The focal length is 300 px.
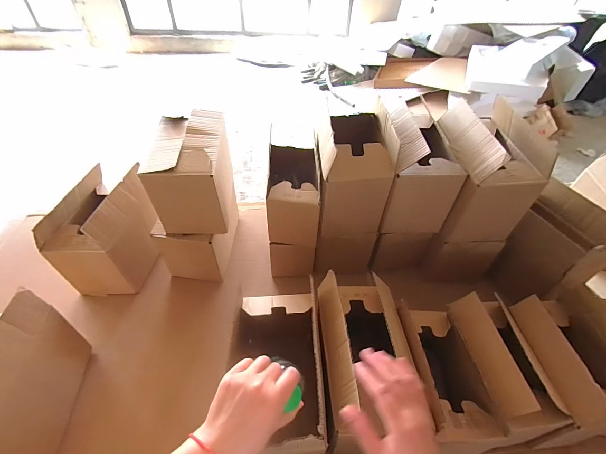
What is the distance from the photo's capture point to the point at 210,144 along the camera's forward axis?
582mm

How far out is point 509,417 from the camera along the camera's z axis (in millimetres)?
433

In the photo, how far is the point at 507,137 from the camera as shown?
62.5 cm

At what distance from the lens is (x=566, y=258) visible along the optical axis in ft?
1.95

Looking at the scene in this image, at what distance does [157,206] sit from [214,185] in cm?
13.2

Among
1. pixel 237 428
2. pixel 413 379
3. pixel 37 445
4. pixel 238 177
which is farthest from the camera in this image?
pixel 238 177

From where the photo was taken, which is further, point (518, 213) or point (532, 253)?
point (532, 253)

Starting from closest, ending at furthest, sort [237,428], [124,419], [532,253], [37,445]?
1. [237,428]
2. [37,445]
3. [124,419]
4. [532,253]

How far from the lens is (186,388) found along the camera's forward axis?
59.0 centimetres

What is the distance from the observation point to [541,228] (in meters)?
0.64

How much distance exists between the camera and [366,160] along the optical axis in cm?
54.2

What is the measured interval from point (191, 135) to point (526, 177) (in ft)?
2.15

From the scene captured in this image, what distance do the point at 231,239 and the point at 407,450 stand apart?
64.8cm

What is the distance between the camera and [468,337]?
52.3 centimetres

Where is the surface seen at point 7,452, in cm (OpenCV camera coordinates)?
(-40.2, 30.6, 40.3)

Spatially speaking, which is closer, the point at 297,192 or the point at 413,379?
the point at 413,379

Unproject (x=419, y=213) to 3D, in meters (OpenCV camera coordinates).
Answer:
(0.239, -0.028, 0.606)

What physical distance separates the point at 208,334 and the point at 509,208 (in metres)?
0.68

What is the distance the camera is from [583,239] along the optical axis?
0.65 meters

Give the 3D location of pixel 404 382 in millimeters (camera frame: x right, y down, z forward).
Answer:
(114, 175, 332)

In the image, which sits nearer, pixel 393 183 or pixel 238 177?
pixel 393 183

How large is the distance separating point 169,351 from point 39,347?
0.22 metres

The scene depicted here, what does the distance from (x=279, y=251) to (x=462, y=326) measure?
1.287ft
